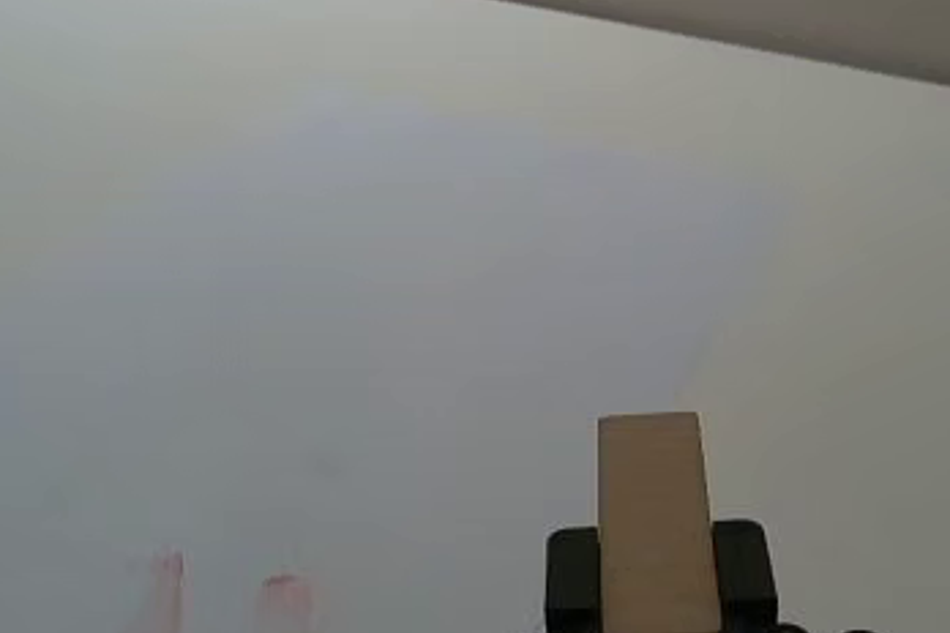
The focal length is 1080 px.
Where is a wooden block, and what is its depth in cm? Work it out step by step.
Position in the image: (659, 555)
Opposite edges: (600, 578), (712, 574)
Apparent size = √((712 − 600)² + (578 − 574)²) = 112 px
Actual size ≈ 1.7 cm
Distance = focal length × actual size / apparent size = 1080 × 1.7 / 112 = 16.4 cm
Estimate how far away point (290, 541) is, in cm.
26.2
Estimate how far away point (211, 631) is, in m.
0.24
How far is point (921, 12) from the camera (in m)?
0.45
